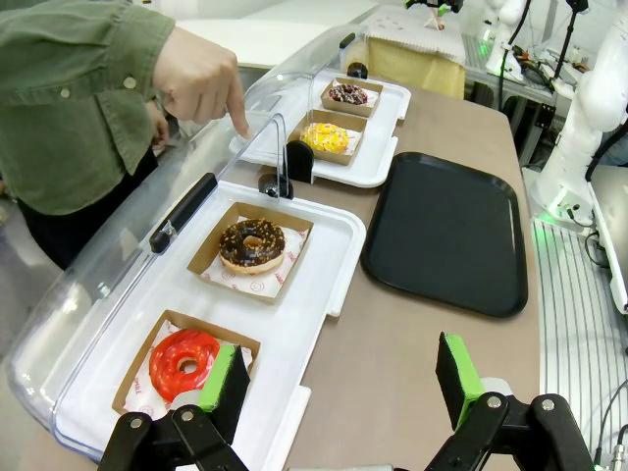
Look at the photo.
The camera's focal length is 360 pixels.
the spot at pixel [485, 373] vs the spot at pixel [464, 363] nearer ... The spot at pixel [464, 363]
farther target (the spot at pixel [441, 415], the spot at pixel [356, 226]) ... The spot at pixel [356, 226]
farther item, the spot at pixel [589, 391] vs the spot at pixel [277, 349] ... The spot at pixel [589, 391]
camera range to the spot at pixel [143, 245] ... 0.267 m
